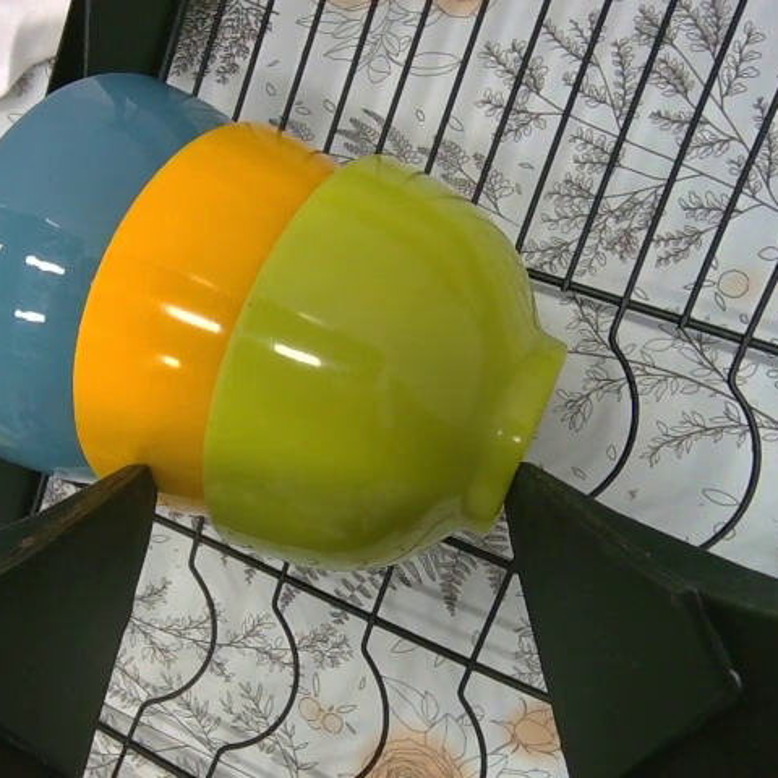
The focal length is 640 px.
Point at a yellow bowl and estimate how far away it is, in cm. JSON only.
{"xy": [195, 239], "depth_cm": 12.7}
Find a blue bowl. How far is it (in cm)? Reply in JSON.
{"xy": [47, 198], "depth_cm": 13.6}
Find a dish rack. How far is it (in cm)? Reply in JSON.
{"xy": [141, 36], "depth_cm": 20.8}
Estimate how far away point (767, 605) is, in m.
0.068
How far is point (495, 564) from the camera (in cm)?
22.9
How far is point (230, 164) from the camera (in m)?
0.135
